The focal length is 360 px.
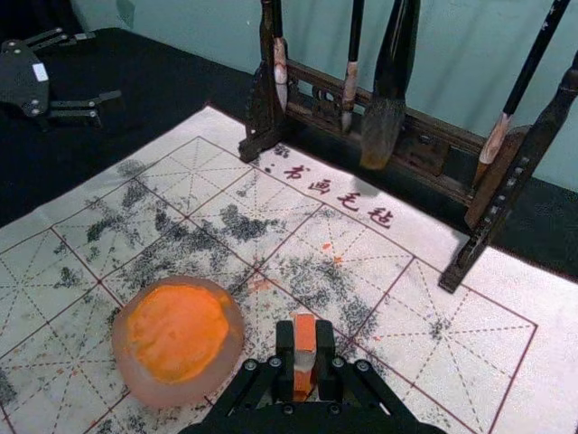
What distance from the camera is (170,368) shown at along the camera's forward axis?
24.5 centimetres

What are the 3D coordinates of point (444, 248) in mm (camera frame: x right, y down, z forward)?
(141, 28, 315)

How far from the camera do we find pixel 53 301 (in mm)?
304

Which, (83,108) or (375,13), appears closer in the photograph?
(83,108)

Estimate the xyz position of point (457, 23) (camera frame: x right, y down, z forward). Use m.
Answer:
(0.162, -0.184, 0.335)

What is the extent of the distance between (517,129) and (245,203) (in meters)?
0.242

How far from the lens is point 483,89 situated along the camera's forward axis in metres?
0.353

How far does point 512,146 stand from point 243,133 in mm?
303

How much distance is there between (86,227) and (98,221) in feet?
0.042

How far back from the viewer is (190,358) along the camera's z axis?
24.8cm

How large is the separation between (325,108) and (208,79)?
0.284m

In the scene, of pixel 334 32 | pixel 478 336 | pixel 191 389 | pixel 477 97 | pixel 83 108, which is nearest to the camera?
pixel 191 389

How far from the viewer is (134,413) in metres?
0.243

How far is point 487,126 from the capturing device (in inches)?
14.60

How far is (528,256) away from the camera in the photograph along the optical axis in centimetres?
30.4

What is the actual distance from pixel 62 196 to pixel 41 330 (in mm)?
161

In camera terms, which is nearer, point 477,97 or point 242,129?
point 477,97

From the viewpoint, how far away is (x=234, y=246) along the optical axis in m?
0.332

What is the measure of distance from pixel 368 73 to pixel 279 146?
13.9cm

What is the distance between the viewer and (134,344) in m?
0.258

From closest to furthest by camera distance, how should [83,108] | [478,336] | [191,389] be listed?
[191,389]
[478,336]
[83,108]

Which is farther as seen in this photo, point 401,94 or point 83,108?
point 83,108

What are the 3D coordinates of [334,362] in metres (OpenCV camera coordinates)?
(0.020, 0.060, 0.146)
